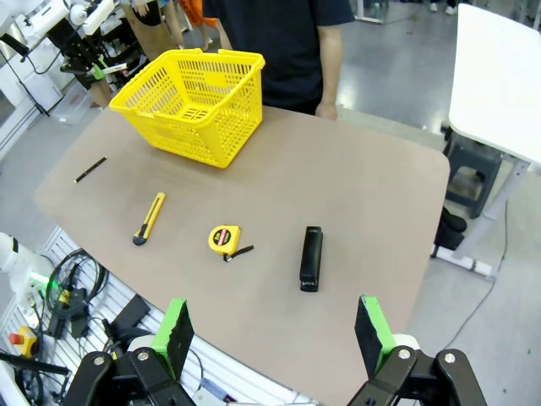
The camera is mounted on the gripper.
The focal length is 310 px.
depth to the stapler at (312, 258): 53.3 cm
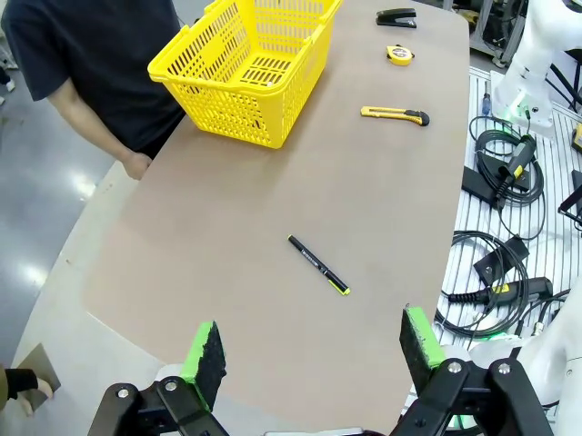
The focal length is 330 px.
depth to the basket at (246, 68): 73.1 cm
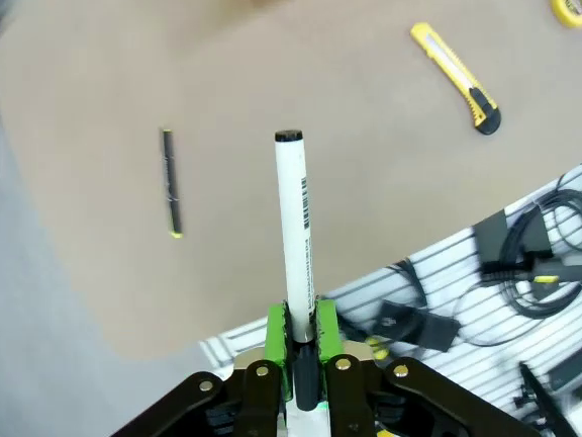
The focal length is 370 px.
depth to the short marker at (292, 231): 12.7 cm
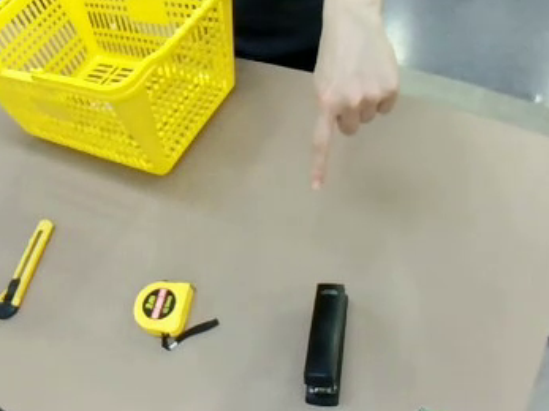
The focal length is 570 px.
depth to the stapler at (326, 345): 52.4 cm
